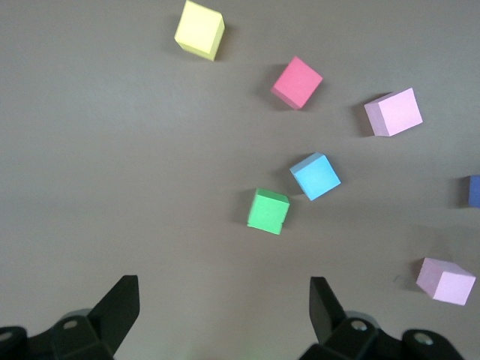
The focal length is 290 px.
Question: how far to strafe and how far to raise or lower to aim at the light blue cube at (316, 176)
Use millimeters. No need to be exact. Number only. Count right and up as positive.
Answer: (+139, +43)

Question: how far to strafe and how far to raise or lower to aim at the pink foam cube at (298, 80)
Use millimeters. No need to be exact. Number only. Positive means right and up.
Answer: (+103, +203)

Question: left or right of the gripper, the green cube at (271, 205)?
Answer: right

